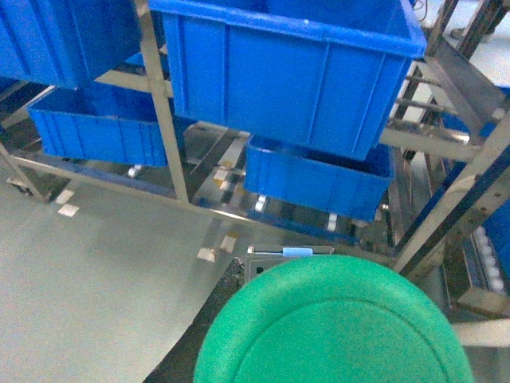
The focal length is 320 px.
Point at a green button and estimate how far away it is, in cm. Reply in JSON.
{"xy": [335, 327], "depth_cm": 7.6}
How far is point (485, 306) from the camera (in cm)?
76.3
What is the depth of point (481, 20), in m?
1.002
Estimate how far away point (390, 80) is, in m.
0.391
